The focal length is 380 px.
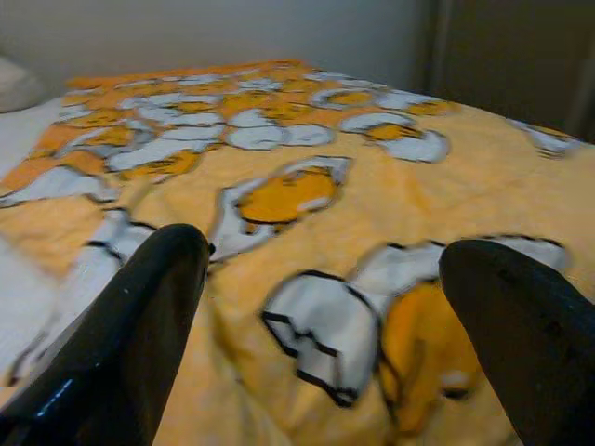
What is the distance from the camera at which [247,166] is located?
55.2cm

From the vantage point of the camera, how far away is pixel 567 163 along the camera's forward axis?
50.9cm

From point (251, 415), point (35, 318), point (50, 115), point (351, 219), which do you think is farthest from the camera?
point (50, 115)

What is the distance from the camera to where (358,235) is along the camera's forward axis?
1.268 feet

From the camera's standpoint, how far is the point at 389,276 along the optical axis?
348 millimetres

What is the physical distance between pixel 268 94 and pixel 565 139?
63.5 cm

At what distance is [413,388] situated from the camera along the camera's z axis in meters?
0.32

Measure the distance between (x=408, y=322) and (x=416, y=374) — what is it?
0.04 metres

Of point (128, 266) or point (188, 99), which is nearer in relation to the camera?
point (128, 266)

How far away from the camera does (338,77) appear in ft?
3.47

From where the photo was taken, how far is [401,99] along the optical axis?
0.81 metres

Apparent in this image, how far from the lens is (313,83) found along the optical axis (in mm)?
1010

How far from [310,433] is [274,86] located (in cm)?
89.1

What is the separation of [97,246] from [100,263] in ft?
0.08

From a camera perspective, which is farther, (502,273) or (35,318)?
(35,318)

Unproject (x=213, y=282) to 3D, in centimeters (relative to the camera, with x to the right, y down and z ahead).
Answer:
(-7.3, 5.3, 33.1)

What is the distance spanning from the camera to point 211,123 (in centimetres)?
76.6

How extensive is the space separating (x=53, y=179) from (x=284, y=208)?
36.6cm

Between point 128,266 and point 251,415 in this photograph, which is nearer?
point 128,266

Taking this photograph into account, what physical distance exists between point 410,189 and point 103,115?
72.9 cm

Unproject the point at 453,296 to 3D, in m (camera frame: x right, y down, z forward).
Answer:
(0.041, 0.020, 0.100)

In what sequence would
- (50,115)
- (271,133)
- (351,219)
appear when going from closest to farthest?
(351,219) < (271,133) < (50,115)

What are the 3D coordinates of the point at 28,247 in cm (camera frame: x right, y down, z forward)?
(-29.2, 2.8, 41.0)
